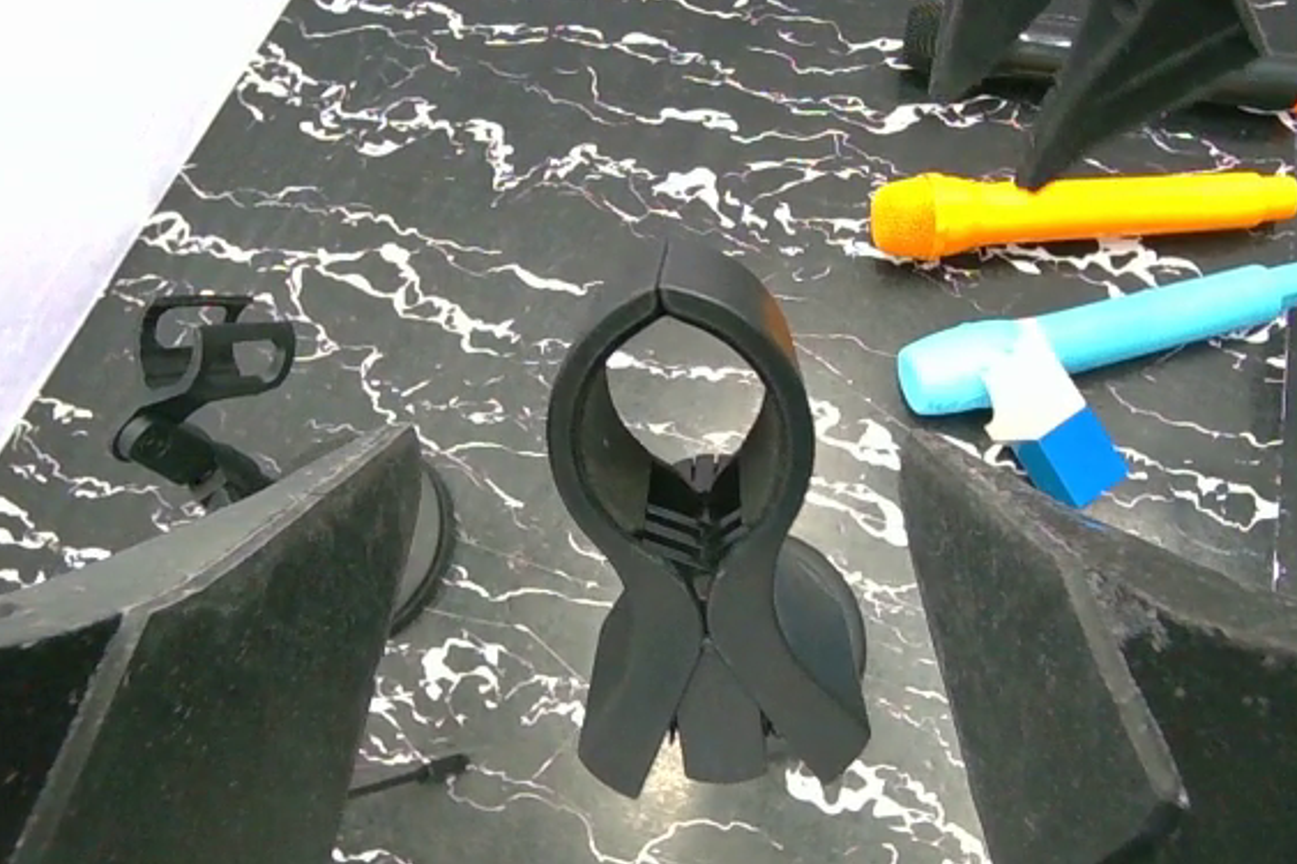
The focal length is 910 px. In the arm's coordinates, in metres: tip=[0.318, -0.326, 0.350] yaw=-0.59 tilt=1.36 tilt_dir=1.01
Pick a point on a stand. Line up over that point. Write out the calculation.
Stand: at (729, 650)
Going straight down, the gripper lands at: (674, 499)
Offset right in the picture ≈ 0.009 m
Offset up in the picture ≈ -0.028 m
Picture right, in the arm's axes = (cos(yaw), sin(yaw)) = (cos(-0.59), sin(-0.59)) = (0.831, -0.556)
Picture up, in the arm's axes = (-sin(yaw), cos(yaw)) = (0.556, 0.831)
Move = offset right × picture right + offset up × picture up = 0.009 × (0.831, -0.556) + (-0.028) × (0.556, 0.831) = (-0.008, -0.028) m
Goal = tip + move = (0.318, -0.326) + (-0.008, -0.028) = (0.310, -0.354) m
Length of the move = √((-0.008)² + (-0.028)²) = 0.029 m
Lined up already (within 0.02 m)? 0.029 ≥ 0.02, so no
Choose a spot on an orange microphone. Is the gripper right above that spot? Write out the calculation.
Orange microphone: at (929, 217)
Going straight down, the gripper lands at: (674, 499)
Offset right in the picture ≈ 0.113 m
Offset up in the picture ≈ 0.238 m
Picture right, in the arm's axes = (cos(yaw), sin(yaw)) = (cos(-0.59), sin(-0.59)) = (0.831, -0.556)
Picture up, in the arm's axes = (-sin(yaw), cos(yaw)) = (0.556, 0.831)
Move = offset right × picture right + offset up × picture up = 0.113 × (0.831, -0.556) + 0.238 × (0.556, 0.831) = (0.226, 0.135) m
Goal = tip + move = (0.318, -0.326) + (0.226, 0.135) = (0.544, -0.191) m
Length of the move = √(0.226² + 0.135²) = 0.263 m
Lined up (within 0.02 m)? 0.263 ≥ 0.02, so no
